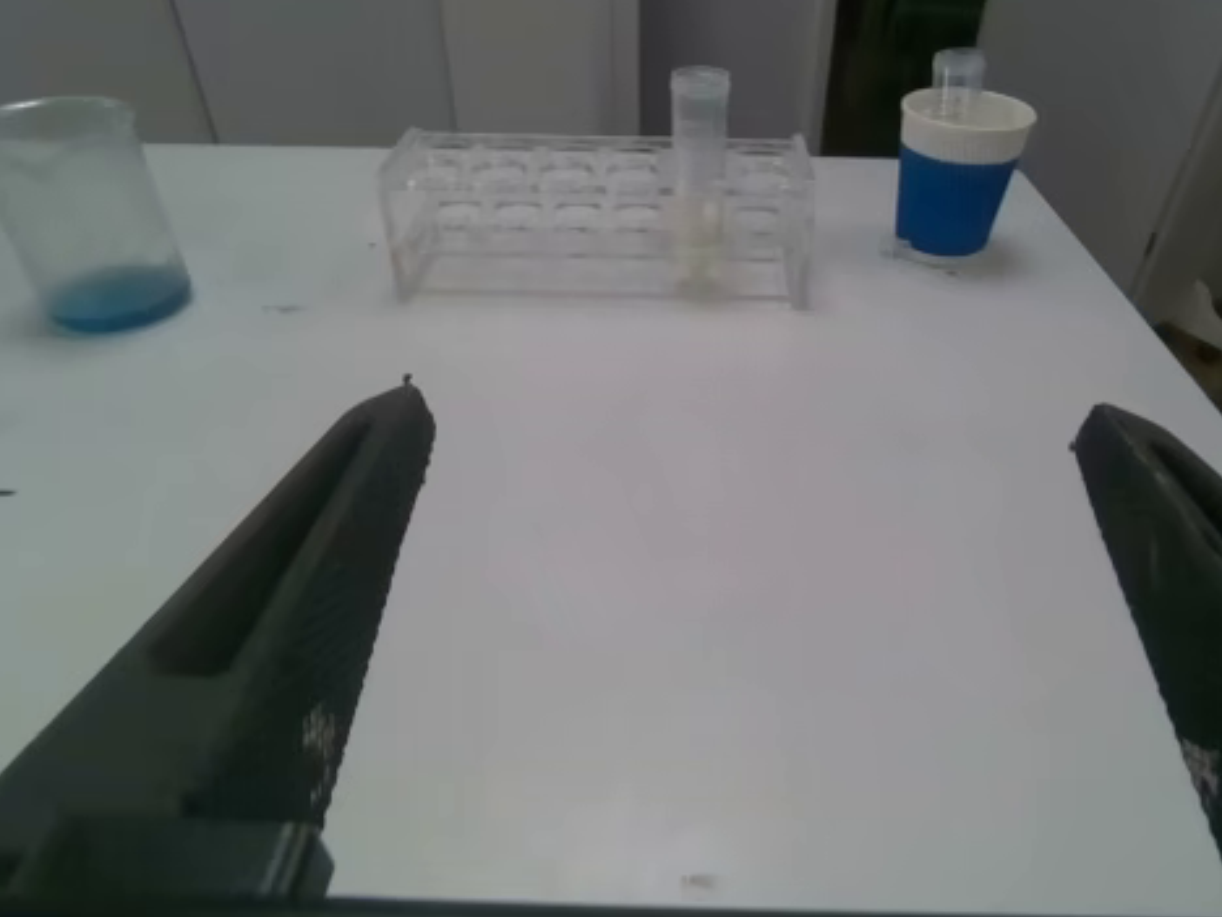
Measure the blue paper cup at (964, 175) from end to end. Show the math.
Real size ≈ 9.2 cm
Endpoints: (959, 258), (970, 104)
Apparent size = sqrt((970 - 959)^2 + (258 - 104)^2) = 154 px
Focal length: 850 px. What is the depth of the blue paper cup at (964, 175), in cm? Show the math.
Depth = focal length * real size / apparent size = 850 * 9.2 / 154 = 50.8 cm
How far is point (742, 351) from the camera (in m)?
0.456
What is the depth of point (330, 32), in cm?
129.8
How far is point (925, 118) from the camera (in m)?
0.483
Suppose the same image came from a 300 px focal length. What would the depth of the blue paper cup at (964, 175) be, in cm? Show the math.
Depth = focal length * real size / apparent size = 300 * 9.2 / 154 = 17.9 cm
